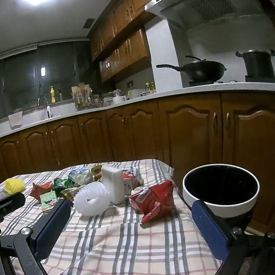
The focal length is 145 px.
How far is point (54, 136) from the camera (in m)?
1.408
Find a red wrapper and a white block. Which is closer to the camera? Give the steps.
Red wrapper: at (154, 200), depth ≈ 24.1 cm
White block: at (114, 184), depth ≈ 30.5 cm
Depths: 24.1 < 30.5
Closer: red wrapper
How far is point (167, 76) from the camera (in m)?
1.103
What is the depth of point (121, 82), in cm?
215.4
